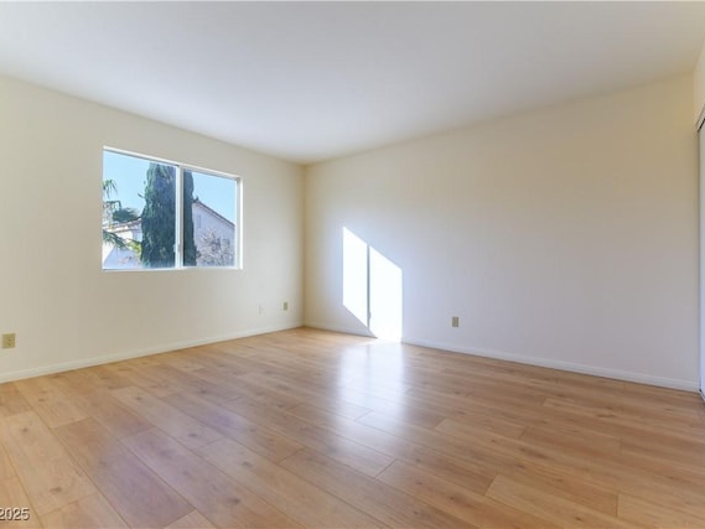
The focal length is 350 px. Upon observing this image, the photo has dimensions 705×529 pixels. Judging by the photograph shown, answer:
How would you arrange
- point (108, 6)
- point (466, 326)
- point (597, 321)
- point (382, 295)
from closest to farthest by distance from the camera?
point (108, 6), point (597, 321), point (466, 326), point (382, 295)

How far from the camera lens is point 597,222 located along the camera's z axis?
2949 mm

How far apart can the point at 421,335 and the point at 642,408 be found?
2072 millimetres

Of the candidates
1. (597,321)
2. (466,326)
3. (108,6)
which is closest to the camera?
(108,6)

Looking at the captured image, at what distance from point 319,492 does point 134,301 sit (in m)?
2.94

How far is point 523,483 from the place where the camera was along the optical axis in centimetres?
151

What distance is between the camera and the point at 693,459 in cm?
169

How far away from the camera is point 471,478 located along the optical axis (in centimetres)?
155

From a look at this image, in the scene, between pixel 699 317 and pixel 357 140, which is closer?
pixel 699 317

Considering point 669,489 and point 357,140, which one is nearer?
point 669,489

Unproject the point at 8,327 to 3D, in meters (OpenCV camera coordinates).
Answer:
(-2.72, 0.50, 2.78)

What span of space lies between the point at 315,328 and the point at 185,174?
261cm

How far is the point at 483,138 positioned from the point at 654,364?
2.48 meters

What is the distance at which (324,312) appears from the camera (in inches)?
199

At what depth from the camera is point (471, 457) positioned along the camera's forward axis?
171cm

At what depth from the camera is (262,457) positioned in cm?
172

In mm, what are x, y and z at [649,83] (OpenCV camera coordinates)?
(2352, -1430, 2736)

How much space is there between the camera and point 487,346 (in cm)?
356

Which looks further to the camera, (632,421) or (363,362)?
(363,362)

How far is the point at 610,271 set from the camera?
2.90m

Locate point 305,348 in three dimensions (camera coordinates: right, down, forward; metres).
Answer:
(-0.52, 0.94, 3.89)

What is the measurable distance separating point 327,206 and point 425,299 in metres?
1.99

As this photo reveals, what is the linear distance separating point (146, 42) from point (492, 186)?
3.10 metres
